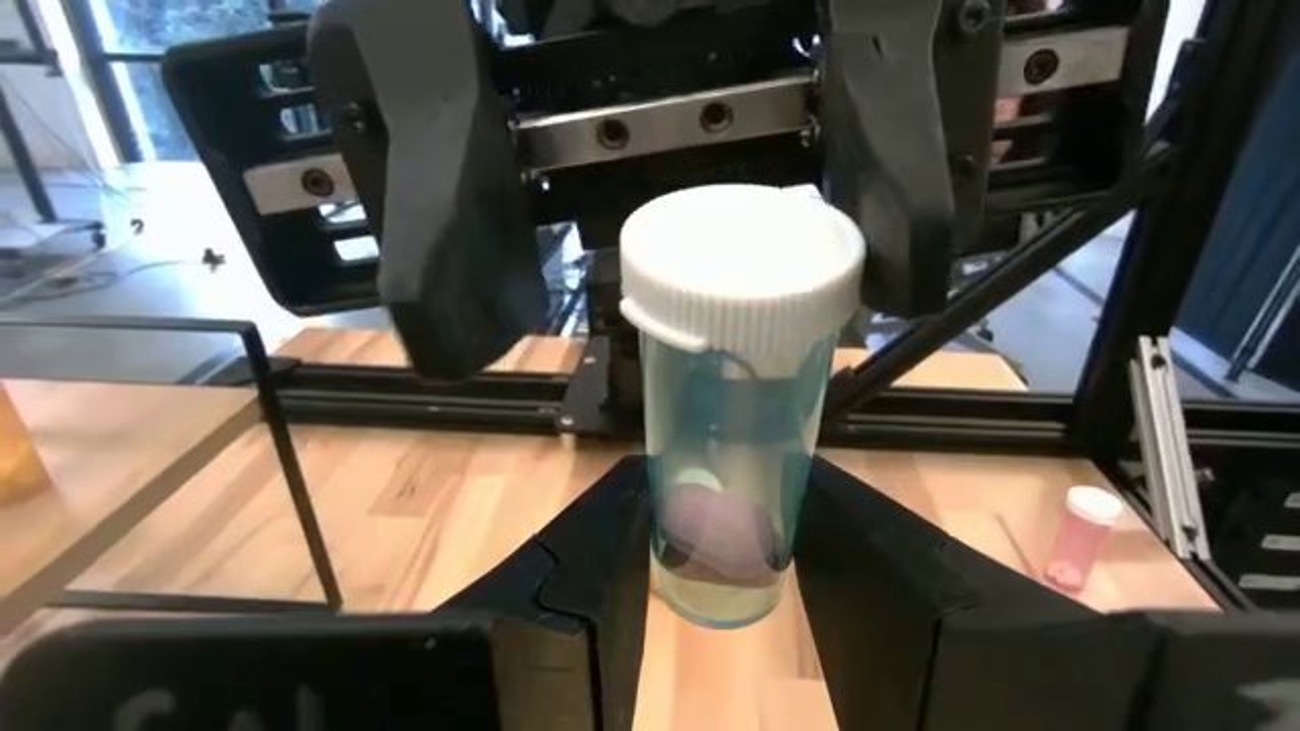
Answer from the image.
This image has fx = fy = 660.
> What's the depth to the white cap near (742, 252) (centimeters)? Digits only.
7.0
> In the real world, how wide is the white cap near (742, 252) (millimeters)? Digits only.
25
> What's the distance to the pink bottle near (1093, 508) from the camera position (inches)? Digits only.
14.8
